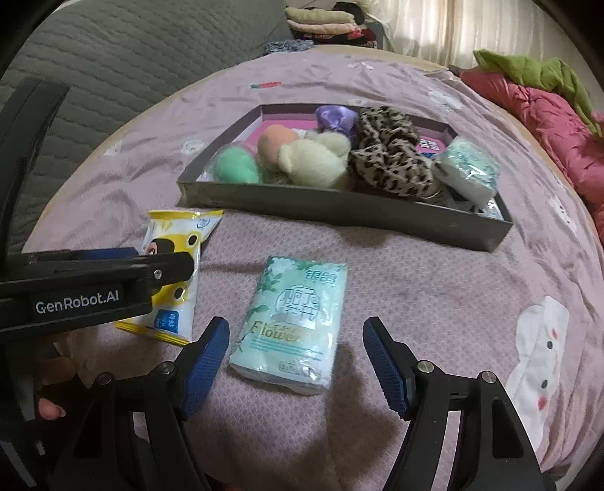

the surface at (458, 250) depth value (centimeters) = 16
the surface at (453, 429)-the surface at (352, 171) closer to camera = surface at (453, 429)
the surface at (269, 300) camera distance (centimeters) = 13
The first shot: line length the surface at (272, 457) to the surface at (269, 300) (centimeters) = 10
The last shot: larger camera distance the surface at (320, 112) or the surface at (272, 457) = surface at (320, 112)
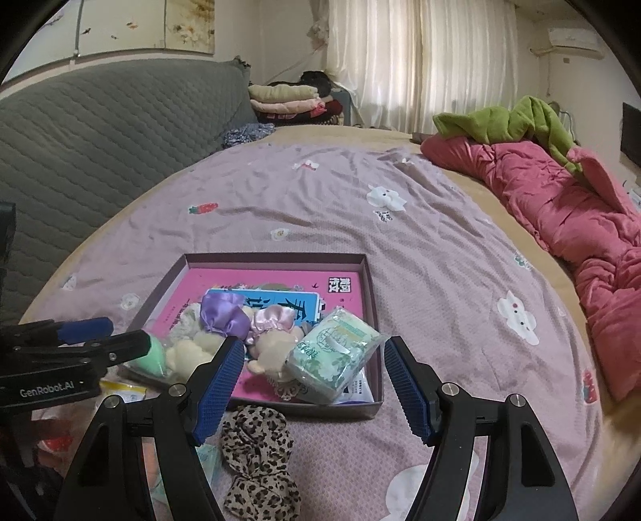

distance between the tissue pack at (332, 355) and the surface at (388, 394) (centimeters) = 9
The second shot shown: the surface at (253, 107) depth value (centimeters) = 148
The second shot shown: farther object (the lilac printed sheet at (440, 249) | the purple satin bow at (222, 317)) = lilac printed sheet
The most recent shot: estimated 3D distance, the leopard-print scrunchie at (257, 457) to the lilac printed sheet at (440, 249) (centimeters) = 41
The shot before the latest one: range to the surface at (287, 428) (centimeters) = 11
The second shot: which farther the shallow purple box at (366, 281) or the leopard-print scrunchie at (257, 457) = shallow purple box
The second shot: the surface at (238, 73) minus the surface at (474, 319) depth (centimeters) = 94
